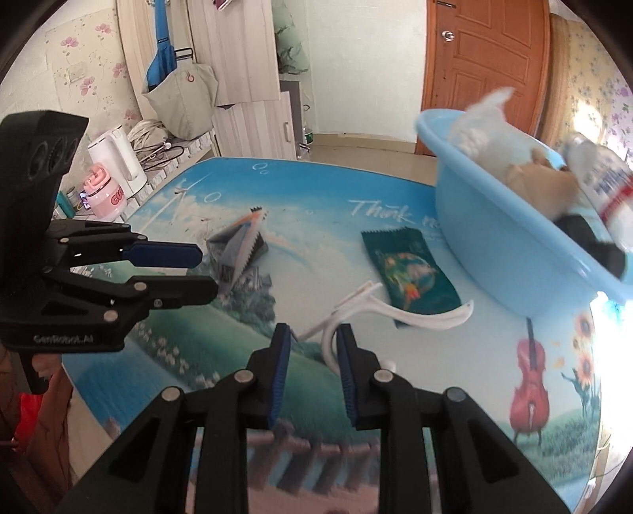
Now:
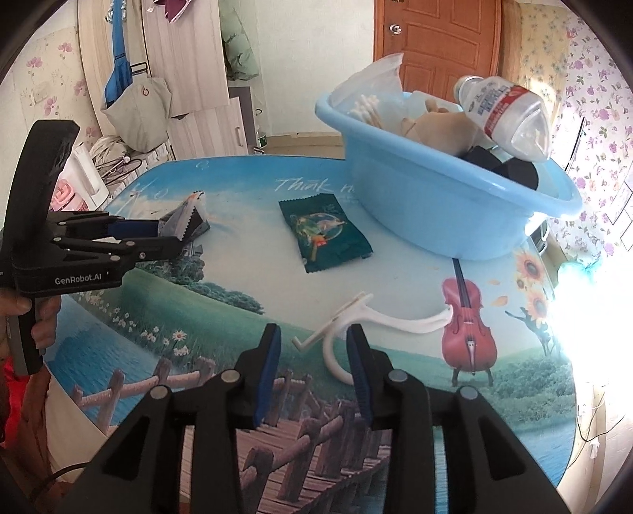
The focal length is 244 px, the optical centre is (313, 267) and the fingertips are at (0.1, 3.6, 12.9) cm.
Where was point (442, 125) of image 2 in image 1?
[551, 186]
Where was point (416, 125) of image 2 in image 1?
[524, 177]
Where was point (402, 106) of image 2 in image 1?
[507, 149]
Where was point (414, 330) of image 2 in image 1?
[489, 393]
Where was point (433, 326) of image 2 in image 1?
[505, 390]
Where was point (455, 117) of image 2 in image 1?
[562, 177]
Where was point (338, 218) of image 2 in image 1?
[427, 263]
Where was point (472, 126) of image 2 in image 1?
[576, 192]
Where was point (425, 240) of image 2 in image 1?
[502, 293]
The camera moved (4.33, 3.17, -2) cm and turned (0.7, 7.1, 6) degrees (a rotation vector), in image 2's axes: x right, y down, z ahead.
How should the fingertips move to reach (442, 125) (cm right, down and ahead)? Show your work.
In image 1: (551, 186)
Lens distortion: too large to triangulate
Depth by eye ≈ 12.9 cm
Right of the camera ≈ 8.8 cm
Down from the camera ≈ -9.7 cm
From the fingertips = (right, down, depth) - fingertips = (8.8, -9.7, 12.9) - (0.1, 3.6, 12.9) = (8.7, -13.3, 0.0) cm
If I closed now, would that point be between the fingertips? no
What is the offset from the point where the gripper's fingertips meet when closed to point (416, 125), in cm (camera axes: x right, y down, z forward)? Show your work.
In image 1: (524, 177)
Lens distortion: too large to triangulate
Depth by eye ≈ 14.4 cm
Right of the camera ≈ 7.6 cm
Down from the camera ≈ -10.4 cm
From the fingertips = (right, down, depth) - fingertips = (7.6, -10.4, 14.4) - (0.1, 3.6, 12.9) = (7.5, -14.0, 1.5) cm
If I closed now, would that point be between the fingertips? no
